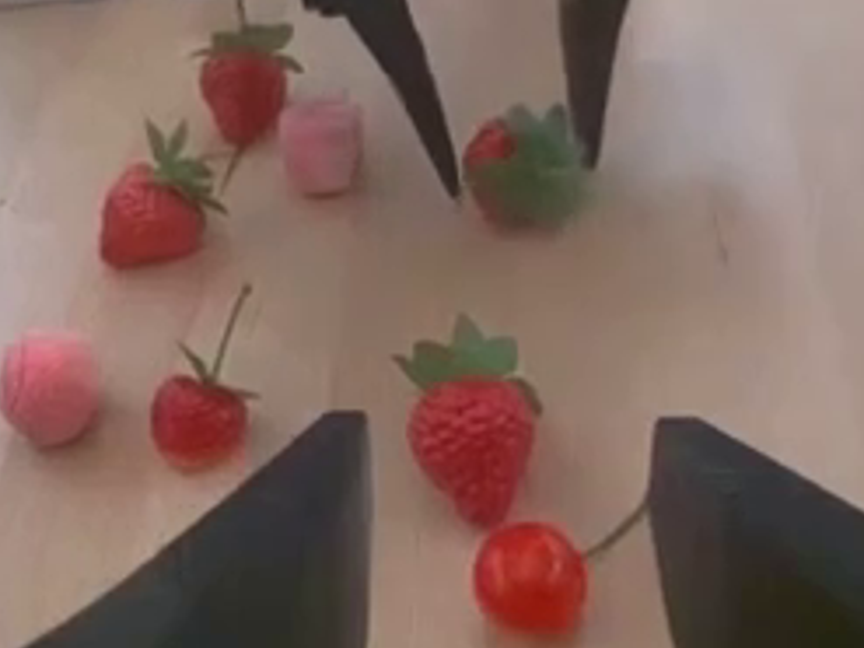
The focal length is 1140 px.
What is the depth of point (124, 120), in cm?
45.1
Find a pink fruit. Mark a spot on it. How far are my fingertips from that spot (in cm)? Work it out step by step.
Where the fingertips would meet: pixel (514, 503), depth ≈ 10.9 cm
Pink fruit: pixel (50, 387), depth ≈ 31.7 cm
Forward = object depth − fingertip depth = 31.7 − 10.9 = 20.8 cm
Right of the fingertips ≈ -10.9 cm
Down from the fingertips ≈ 0.3 cm
Total distance = √(forward² + right² + down²) = √(20.8² + (-10.9)² + 0.3²) = 23.5 cm
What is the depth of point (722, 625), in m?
0.087
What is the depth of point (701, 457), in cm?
9.6
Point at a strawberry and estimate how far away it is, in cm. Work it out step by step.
Position in the image: (470, 429)
Edge pixels: (410, 447), (536, 397)
Size in pixels = √((536 − 410)² + (447 − 397)²) = 136 px
Physical size ≈ 3.4 cm
Distance from the camera = focal length × physical size / size in pixels = 1140 × 3.4 / 136 = 28.5 cm
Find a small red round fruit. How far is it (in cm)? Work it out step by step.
Position in the image: (526, 558)
Edge pixels: (473, 579), (585, 579)
Size in pixels = 585 − 473 = 112 px
Physical size ≈ 2.5 cm
Distance from the camera = focal length × physical size / size in pixels = 1140 × 2.5 / 112 = 25.4 cm
